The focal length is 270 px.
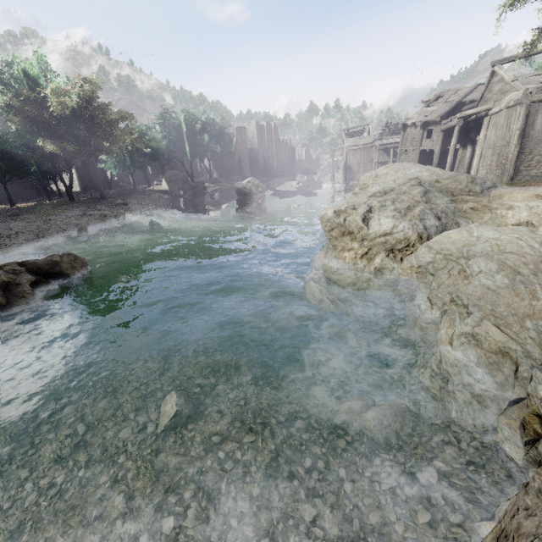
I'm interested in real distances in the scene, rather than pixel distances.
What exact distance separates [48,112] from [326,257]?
28913 millimetres

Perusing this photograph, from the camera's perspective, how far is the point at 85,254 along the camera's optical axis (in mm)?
16156

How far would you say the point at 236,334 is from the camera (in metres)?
8.48

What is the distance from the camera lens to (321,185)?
55.2 m

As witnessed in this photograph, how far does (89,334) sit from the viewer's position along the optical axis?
8.83 m

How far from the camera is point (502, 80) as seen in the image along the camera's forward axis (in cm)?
1956

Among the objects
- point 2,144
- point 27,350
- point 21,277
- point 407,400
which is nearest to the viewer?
point 407,400

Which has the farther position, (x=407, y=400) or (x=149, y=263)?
(x=149, y=263)

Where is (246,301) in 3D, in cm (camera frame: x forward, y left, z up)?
(1073, 96, -122)

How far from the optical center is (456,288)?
21.7 feet

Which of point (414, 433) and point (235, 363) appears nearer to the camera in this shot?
point (414, 433)

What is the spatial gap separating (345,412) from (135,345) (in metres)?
6.03

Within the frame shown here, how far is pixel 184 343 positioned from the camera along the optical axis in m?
7.91

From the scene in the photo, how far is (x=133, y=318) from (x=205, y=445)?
6193mm

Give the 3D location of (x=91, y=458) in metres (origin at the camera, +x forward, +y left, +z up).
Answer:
(4.82, 3.18, -3.33)

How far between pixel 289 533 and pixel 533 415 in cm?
358

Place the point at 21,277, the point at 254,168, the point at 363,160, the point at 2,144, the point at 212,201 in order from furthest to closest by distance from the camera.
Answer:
the point at 254,168 > the point at 363,160 > the point at 212,201 > the point at 2,144 > the point at 21,277

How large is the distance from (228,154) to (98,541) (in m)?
62.6

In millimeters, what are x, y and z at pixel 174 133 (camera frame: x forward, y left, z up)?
(42594, 15107, 21630)

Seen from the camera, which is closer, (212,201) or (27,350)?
(27,350)

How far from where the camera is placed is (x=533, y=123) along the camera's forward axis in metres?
17.3

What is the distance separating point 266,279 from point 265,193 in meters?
26.6

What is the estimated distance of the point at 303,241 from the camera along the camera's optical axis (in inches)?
730
